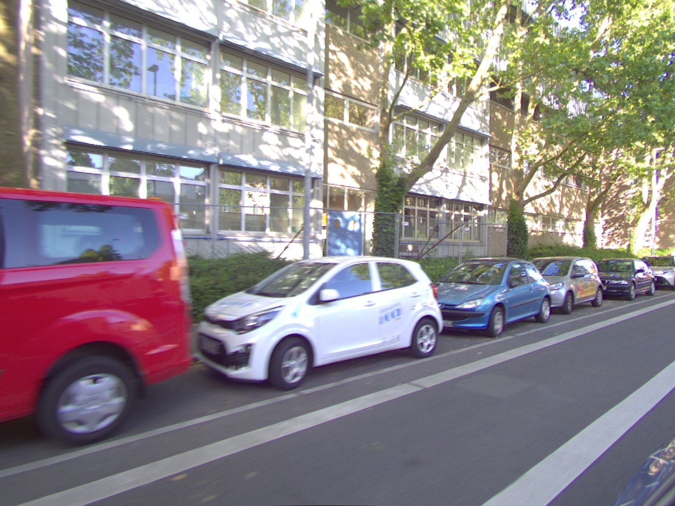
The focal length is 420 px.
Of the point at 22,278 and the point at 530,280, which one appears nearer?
the point at 22,278

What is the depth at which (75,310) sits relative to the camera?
3.25 m

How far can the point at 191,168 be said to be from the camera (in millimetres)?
13104

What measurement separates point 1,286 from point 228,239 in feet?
35.4

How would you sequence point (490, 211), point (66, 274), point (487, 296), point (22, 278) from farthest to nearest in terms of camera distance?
point (490, 211) → point (487, 296) → point (66, 274) → point (22, 278)

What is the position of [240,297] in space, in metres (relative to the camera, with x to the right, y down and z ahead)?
(-1.19, 0.53, 5.13)

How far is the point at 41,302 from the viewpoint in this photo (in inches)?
122

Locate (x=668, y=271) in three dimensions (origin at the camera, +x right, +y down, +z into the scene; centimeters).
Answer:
(1446, 76, 1868)

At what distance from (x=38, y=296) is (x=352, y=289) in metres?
3.80

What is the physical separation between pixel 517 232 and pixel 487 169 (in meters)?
5.78

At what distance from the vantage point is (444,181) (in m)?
21.7

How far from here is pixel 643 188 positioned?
4198cm

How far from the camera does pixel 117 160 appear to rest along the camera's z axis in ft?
38.0

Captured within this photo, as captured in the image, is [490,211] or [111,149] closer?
[111,149]

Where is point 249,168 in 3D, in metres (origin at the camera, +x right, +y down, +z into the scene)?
(-3.05, -2.79, 14.29)

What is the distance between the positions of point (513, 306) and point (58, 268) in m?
7.67

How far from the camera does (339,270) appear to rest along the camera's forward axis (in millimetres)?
5366

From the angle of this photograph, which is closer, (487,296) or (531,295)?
(487,296)

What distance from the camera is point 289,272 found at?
5.77 meters

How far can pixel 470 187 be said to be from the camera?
2341 centimetres

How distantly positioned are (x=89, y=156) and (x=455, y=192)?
16.9 meters

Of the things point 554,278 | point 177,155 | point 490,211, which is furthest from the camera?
point 490,211

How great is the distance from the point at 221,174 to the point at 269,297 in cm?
962
